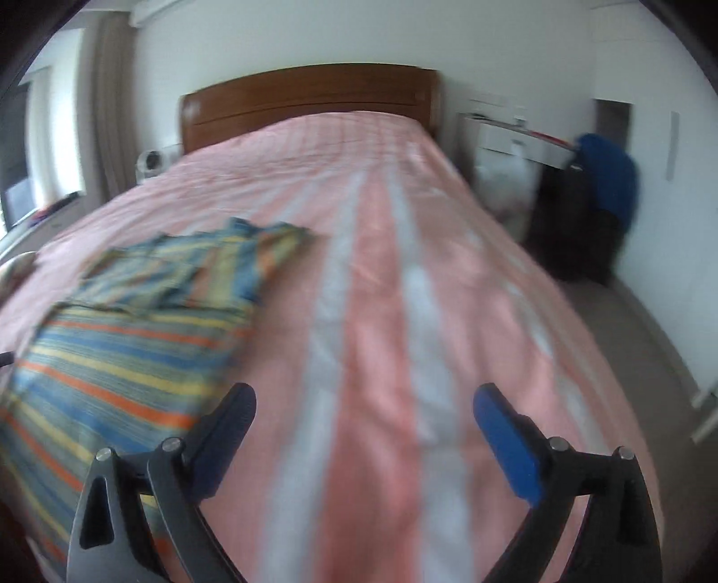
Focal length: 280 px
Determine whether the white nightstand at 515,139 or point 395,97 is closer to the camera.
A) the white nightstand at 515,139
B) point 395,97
A)
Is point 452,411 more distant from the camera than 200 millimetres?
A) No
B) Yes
A)
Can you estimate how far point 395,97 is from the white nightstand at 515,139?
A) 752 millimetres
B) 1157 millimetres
A)
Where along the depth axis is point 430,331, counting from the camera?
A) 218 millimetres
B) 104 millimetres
A)
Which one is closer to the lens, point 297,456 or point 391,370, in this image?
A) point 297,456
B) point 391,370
A)
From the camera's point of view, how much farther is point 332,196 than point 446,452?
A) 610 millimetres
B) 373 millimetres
B)
